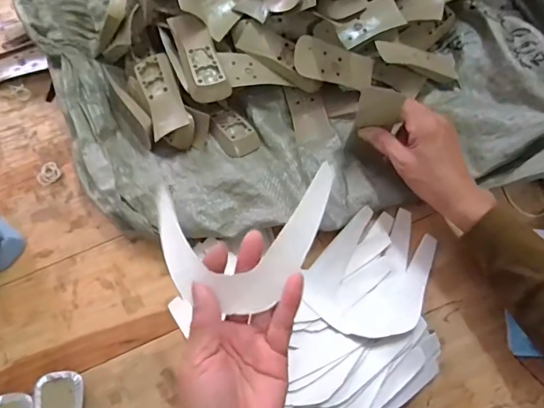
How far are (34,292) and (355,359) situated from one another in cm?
34.0

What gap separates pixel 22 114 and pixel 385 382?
0.508 metres

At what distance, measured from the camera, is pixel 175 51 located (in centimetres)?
47.5

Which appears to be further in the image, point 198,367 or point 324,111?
point 324,111

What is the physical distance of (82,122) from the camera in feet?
1.542

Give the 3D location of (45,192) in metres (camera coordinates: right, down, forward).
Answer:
(-0.261, -0.013, 0.494)

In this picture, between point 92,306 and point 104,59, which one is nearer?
point 92,306

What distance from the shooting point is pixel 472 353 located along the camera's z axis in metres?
0.440

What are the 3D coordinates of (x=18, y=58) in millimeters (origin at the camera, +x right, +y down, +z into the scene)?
(-318, -183, 537)

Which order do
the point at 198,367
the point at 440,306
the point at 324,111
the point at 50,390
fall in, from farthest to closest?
the point at 324,111, the point at 440,306, the point at 50,390, the point at 198,367

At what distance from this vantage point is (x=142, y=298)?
0.455 m

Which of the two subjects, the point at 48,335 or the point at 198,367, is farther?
the point at 48,335

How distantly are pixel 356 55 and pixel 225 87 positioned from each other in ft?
0.531

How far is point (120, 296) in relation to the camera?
45.6 centimetres

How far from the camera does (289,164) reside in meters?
0.471

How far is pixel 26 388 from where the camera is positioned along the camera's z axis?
424 mm

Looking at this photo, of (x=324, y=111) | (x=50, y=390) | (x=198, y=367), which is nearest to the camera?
(x=198, y=367)

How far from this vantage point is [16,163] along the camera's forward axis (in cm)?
50.5

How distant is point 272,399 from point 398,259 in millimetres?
238

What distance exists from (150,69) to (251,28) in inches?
4.85

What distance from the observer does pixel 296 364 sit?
0.400m

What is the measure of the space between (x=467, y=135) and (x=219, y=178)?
0.916 ft

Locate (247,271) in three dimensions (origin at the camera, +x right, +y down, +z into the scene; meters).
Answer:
(-0.018, 0.048, 0.308)
